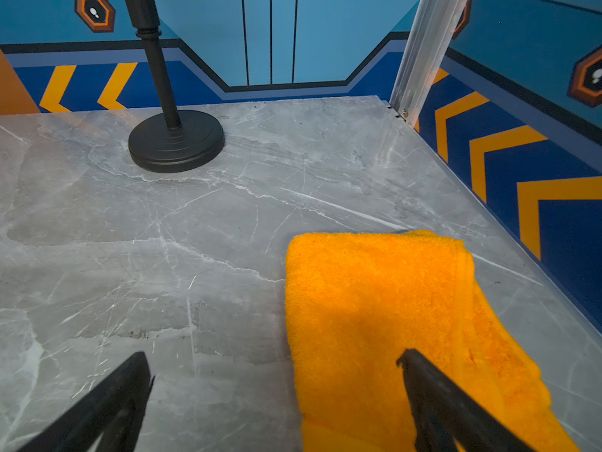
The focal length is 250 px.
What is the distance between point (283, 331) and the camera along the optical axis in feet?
0.589

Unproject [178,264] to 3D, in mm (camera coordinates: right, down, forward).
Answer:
(-103, 30, 203)

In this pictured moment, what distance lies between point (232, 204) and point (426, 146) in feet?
0.879

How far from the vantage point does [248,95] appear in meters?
0.408

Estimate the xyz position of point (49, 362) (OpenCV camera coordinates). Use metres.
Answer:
(-0.163, 0.083, 0.150)

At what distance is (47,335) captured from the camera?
0.159 metres

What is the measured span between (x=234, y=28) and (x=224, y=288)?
0.344 meters

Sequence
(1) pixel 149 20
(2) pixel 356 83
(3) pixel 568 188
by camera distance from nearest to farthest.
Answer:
(1) pixel 149 20 → (3) pixel 568 188 → (2) pixel 356 83

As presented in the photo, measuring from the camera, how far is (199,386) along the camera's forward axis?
0.152m

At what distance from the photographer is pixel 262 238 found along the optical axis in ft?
0.747

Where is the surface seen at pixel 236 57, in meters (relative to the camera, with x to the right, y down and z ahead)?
(-0.099, -0.238, 0.369)

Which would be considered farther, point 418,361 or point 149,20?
point 149,20

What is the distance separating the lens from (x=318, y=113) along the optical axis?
0.385 m

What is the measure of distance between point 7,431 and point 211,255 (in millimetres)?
147

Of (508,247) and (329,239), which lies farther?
(508,247)

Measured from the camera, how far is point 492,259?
0.777ft

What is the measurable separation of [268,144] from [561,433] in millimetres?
322

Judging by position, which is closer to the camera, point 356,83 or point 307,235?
point 307,235

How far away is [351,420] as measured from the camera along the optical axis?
124mm

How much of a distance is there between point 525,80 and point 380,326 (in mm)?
309

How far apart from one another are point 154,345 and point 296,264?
0.109m

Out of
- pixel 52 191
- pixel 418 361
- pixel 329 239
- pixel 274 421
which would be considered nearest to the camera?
pixel 418 361

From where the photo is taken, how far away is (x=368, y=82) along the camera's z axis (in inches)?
17.37
